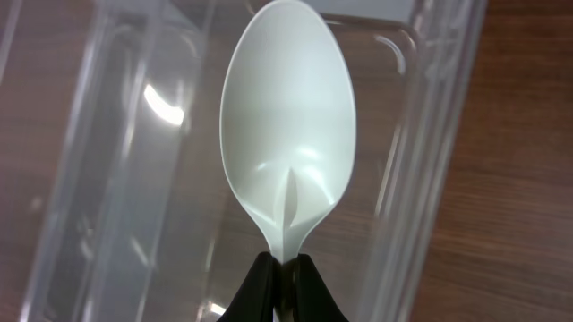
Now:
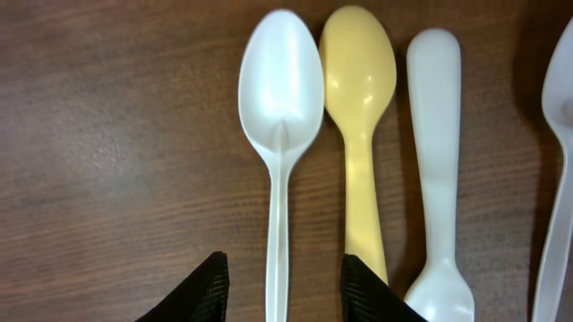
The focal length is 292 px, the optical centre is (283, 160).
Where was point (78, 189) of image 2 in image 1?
[526, 173]
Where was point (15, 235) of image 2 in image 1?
[448, 190]
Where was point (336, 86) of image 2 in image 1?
out of view
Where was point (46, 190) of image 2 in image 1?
[494, 165]
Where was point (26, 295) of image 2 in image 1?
[431, 239]
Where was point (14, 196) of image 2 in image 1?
[464, 160]
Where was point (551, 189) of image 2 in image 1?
out of view
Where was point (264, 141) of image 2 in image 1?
moved
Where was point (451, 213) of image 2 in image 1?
out of view
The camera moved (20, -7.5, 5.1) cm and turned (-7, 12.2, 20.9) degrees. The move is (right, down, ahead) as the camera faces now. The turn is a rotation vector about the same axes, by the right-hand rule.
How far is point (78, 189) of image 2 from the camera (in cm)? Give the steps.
In image 1: (526, 173)
Lens distortion: small
Corrected for the turn = (526, 173) rotated by (7, -12.2, -20.9) degrees = (424, 71)
Disparity in x = 424 − 78 = 346 px
Pixels from centre = 424 − 283 = 141 px
Depth = (focal length × move right − pixels from centre × move ahead) / disparity = (292 × 20 − 141 × 5.1) / 346 = (5840 − 719.1) / 346 = 5120.9 / 346 = 14.8 cm
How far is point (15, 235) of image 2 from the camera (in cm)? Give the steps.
In image 1: (448, 190)
Lens distortion: small
Corrected for the turn = (448, 190) rotated by (7, -12.2, -20.9) degrees = (369, 109)
Disparity in x = 369 − 15 = 354 px
Pixels from centre = 369 − 283 = 86 px
Depth = (focal length × move right − pixels from centre × move ahead) / disparity = (292 × 20 − 86 × 5.1) / 354 = (5840 − 438.6) / 354 = 5401.4 / 354 = 15.3 cm
